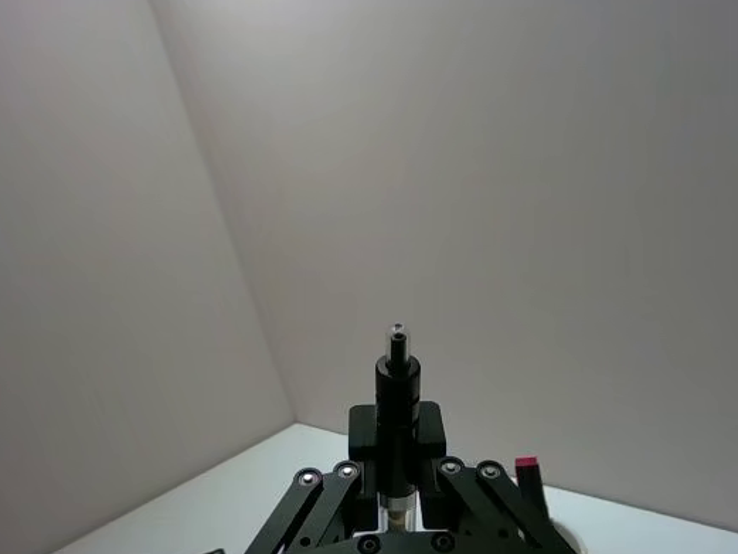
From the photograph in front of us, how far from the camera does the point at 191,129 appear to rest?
92.4cm

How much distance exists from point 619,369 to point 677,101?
22.8cm

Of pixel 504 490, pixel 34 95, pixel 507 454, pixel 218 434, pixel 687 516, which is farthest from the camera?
pixel 218 434

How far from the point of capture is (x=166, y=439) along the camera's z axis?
905 mm

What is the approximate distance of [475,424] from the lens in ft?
2.149

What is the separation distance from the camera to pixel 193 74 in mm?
895

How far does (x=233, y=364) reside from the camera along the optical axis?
0.969 m

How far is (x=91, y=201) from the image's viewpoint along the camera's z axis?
825 mm

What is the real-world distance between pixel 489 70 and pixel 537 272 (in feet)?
0.611

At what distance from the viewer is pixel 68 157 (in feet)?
2.632

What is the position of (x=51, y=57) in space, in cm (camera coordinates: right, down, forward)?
(-45.0, -31.2, 78.3)

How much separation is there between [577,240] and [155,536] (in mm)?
681

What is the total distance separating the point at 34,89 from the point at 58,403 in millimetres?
442

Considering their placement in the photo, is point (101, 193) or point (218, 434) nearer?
point (101, 193)

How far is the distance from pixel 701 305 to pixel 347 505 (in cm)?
36.9

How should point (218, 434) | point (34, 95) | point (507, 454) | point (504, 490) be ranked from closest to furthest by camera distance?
1. point (504, 490)
2. point (507, 454)
3. point (34, 95)
4. point (218, 434)

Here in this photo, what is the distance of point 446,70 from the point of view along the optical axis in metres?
0.509

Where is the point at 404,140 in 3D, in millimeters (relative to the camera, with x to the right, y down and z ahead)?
(38, -144, 584)

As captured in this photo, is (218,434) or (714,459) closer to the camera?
(714,459)

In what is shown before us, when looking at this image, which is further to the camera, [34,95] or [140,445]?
[140,445]

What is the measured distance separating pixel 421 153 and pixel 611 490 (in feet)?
1.234

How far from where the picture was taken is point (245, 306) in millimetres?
983

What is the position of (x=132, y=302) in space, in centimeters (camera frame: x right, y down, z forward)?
(-36.4, 3.9, 86.7)
